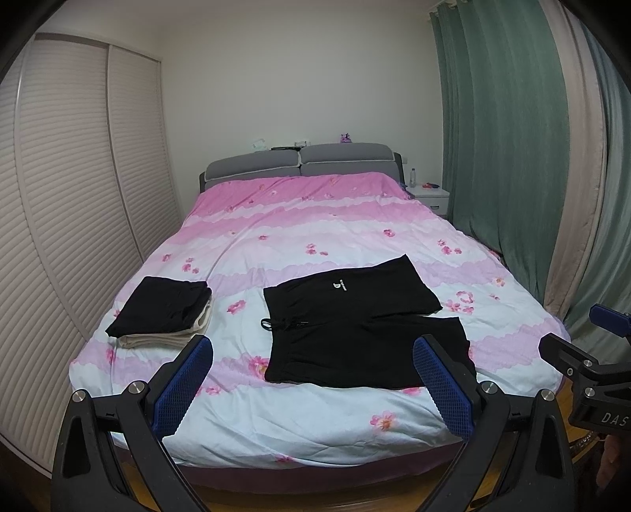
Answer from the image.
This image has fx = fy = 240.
[INFO] camera-to-spot at pixel (274, 360) distance: 57.4 cm.
[INFO] the spot at pixel (332, 254) camera depth: 94.5 cm.
[INFO] point-to-point distance the spot at pixel (350, 390)–the spot at pixel (455, 142): 237.6 cm.
[INFO] depth of the spot at pixel (185, 282): 77.7 cm.
[INFO] the spot at pixel (350, 390) z-depth: 46.7 cm.
